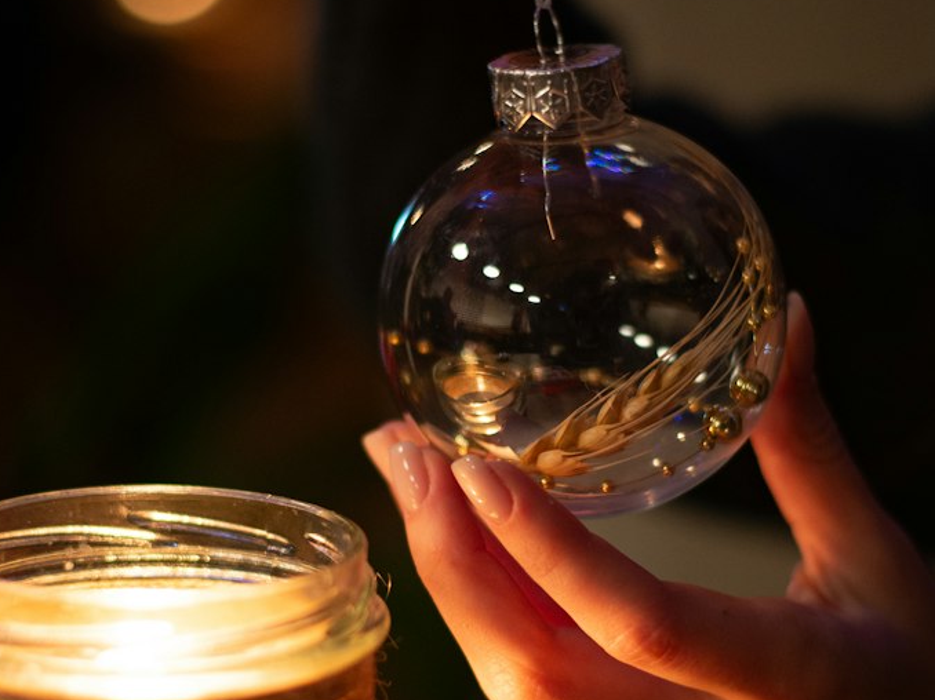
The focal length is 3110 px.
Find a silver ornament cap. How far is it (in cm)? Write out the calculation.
Location: (560, 87)
Opposite edges: (490, 94), (628, 81)
Size in the image = √((628 - 490)² + (94 - 81)²) = 139 px
True size ≈ 2.7 cm
Depth = focal length · true size / size in the image = 3110 · 2.7 / 139 = 60.4 cm
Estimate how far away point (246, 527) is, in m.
0.613
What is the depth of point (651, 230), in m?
0.586
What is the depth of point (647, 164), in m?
0.592
